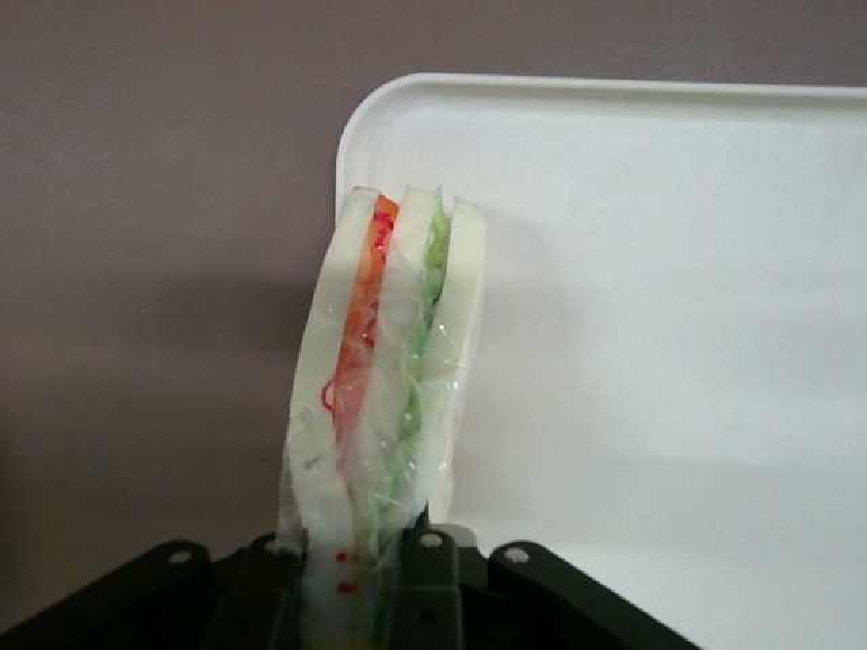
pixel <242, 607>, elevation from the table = 15 centimeters
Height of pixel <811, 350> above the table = 0 centimeters
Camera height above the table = 22 centimeters
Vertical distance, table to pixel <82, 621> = 15 centimeters
